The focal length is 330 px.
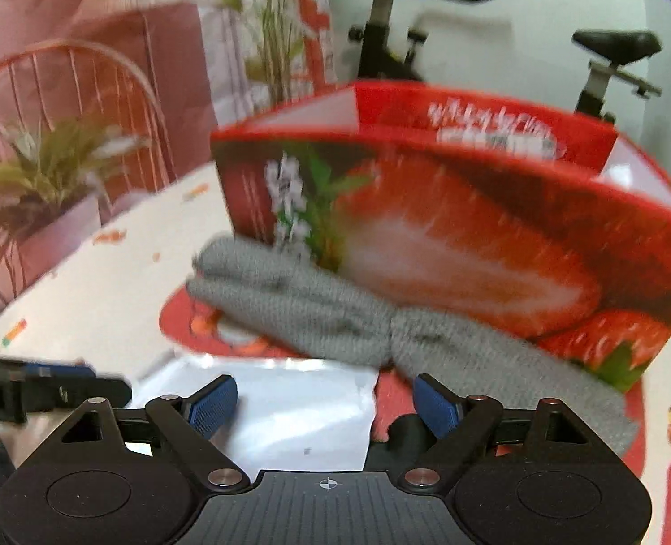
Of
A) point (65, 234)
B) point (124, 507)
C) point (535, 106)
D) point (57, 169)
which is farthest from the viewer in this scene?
point (65, 234)

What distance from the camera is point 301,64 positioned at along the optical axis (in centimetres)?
66.3

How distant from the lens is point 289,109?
10.38 inches

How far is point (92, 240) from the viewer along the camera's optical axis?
1.261ft

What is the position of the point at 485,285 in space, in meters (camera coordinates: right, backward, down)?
(0.079, -0.164, 0.005)

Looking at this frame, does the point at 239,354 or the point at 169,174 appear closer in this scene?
the point at 239,354

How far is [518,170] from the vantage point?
0.401ft

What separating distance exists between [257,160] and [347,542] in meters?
0.196

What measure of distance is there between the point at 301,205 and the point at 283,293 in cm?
5.5

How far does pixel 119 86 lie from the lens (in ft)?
1.168

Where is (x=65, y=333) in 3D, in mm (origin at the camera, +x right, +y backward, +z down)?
(-264, -244, 54)

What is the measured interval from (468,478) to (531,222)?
0.397 ft

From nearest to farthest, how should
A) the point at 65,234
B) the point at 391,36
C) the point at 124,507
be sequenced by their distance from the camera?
the point at 124,507, the point at 65,234, the point at 391,36

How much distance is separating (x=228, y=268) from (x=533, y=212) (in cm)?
18.3

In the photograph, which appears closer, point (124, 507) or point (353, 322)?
point (124, 507)

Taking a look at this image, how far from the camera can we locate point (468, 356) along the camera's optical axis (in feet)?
0.530

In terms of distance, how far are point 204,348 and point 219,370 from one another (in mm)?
30

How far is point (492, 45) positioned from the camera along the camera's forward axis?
807 millimetres

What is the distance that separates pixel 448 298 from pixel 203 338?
0.172 m

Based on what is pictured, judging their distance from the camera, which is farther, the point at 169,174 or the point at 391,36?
the point at 391,36

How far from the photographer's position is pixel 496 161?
0.126 m

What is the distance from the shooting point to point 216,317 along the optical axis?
247 mm

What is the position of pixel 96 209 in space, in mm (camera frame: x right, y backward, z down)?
(-349, -393, -101)
